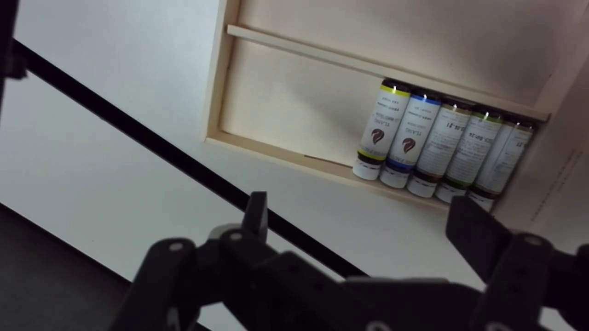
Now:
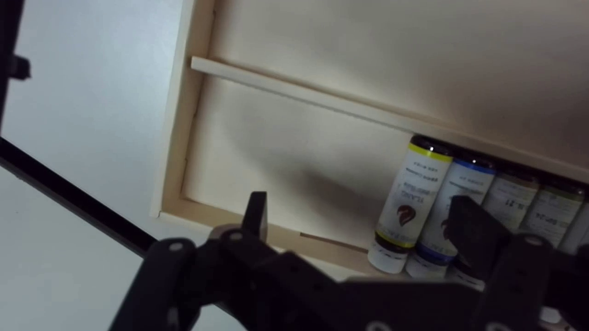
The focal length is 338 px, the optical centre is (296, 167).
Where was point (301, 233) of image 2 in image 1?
[304, 155]
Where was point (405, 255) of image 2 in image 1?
[378, 166]
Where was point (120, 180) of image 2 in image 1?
[175, 118]
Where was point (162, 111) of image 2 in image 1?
[205, 65]
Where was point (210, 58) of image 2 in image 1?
[239, 25]
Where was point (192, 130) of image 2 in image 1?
[226, 79]
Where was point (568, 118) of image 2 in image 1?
[496, 64]
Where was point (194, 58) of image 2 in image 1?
[229, 25]
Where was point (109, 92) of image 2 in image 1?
[166, 52]
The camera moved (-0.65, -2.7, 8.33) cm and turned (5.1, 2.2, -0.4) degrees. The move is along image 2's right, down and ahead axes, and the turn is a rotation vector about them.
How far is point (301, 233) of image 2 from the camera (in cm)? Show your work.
Match in image 1: (304, 155)
Lens distortion: small
With the camera's turn undone = (304, 155) rotated by (-5.1, -2.2, 0.4) degrees = (291, 185)
Disparity in y = 185 − 233 = -48 px
Pixels from centre = 185 − 167 = 18 px
Depth = (focal length × move down − pixels from centre × move ahead) ÷ disparity = (338 × (-2.7) − 18 × 8.33) ÷ (-48) = (-912.6 − 149.94) ÷ (-48) = -1062.54 ÷ (-48) = 22.1 cm
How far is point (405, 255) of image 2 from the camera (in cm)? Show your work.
Match in image 1: (378, 166)
Lens distortion: small
With the camera's turn undone = (378, 166) rotated by (-5.1, -2.2, 0.4) degrees = (365, 197)
Disparity in y = 197 − 255 = -58 px
Pixels from centre = 197 − 167 = 30 px
Depth = (focal length × move down − pixels from centre × move ahead) ÷ disparity = (338 × (-2.7) − 30 × 8.33) ÷ (-58) = (-912.6 − 249.9) ÷ (-58) = -1162.5 ÷ (-58) = 20.0 cm
